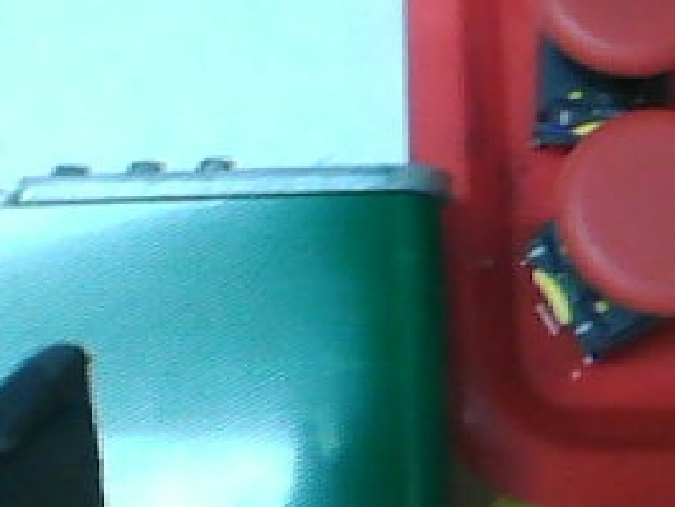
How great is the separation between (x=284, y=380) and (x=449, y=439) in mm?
32

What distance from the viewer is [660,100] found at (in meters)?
0.267

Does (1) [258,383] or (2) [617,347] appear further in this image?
(2) [617,347]

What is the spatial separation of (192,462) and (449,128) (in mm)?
93

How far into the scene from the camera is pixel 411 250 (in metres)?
0.237

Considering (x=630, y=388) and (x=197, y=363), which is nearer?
(x=197, y=363)

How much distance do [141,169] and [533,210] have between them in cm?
9.3

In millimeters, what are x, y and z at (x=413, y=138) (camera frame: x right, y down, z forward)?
(17, -25, 277)

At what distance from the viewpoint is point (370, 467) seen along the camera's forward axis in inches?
9.03

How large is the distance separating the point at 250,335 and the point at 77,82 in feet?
0.379

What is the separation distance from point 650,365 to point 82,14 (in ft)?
0.547

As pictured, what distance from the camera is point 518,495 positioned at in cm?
26.3

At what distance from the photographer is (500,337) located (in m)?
0.282

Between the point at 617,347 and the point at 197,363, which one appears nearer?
the point at 197,363

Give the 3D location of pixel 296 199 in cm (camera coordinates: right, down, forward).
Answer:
(-0.8, -1.0, 23.8)

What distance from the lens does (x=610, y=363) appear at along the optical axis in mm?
294

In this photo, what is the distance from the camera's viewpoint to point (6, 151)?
31.9 centimetres

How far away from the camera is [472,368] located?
267mm

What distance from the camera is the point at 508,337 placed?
0.287 meters

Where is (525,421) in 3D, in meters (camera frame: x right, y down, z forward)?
(0.040, 0.035, 0.271)
